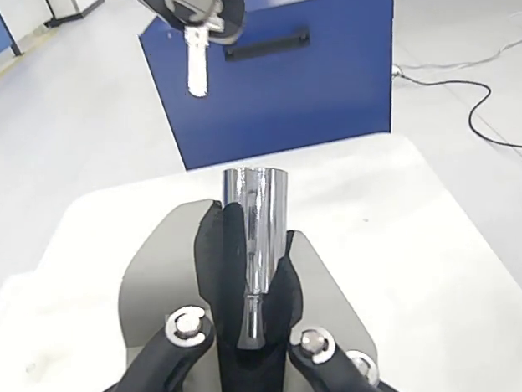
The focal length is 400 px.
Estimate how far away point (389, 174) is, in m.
0.590
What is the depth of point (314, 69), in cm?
66.4
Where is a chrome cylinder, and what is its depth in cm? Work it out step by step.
Position in the image: (255, 212)
Edge pixels: (255, 166), (255, 348)
Apparent size = 348 - 166 = 182 px
Real size ~ 5.0 cm
Depth = focal length * real size / apparent size = 400 * 5.0 / 182 = 11.0 cm
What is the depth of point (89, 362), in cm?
39.6
